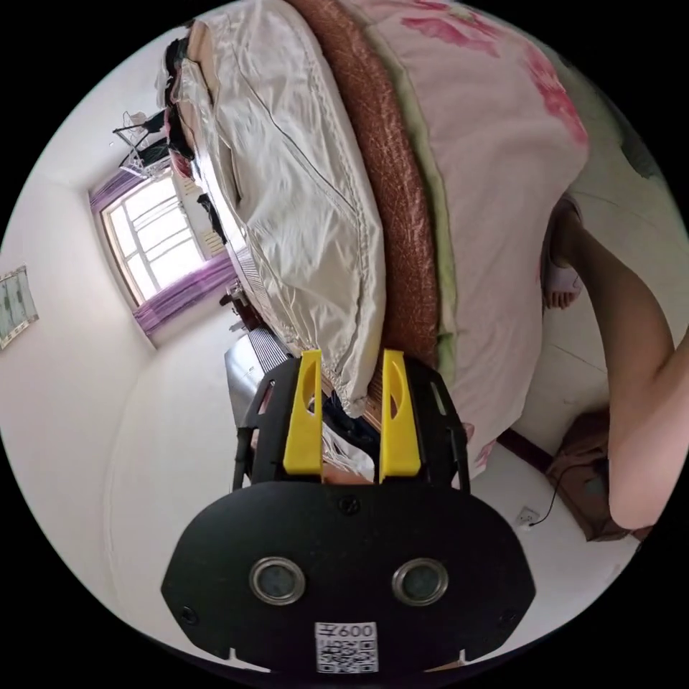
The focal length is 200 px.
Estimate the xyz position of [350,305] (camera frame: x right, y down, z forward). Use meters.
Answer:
(0.003, -0.069, 0.296)

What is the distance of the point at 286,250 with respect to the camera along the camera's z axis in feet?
1.190

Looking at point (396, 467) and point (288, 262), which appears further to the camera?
point (288, 262)

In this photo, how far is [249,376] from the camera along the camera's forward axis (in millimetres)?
2169

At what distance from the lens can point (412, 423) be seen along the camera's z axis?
77 millimetres

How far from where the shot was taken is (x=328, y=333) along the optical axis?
368 mm

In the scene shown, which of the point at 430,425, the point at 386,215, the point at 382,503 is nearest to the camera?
the point at 382,503

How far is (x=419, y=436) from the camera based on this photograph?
72mm

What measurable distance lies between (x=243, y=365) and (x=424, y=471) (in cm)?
269.8

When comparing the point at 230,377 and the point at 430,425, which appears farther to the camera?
the point at 230,377

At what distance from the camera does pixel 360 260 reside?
229mm

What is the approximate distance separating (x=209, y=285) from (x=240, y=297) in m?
2.095

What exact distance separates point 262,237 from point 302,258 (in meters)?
0.195

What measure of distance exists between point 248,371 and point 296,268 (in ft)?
7.276

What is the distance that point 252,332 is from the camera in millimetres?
2955

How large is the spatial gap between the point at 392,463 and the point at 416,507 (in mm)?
19

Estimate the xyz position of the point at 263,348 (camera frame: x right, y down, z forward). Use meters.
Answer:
(-1.093, -0.048, 2.482)

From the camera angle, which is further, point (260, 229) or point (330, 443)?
point (330, 443)

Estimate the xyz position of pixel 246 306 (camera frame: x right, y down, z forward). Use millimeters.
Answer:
(-1638, -737, 2974)

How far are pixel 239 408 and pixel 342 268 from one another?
204.2 cm

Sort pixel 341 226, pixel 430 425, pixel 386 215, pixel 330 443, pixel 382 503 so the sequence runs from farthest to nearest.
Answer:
pixel 330 443
pixel 341 226
pixel 386 215
pixel 430 425
pixel 382 503

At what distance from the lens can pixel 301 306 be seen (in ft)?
1.389

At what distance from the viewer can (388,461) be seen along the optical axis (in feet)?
0.212
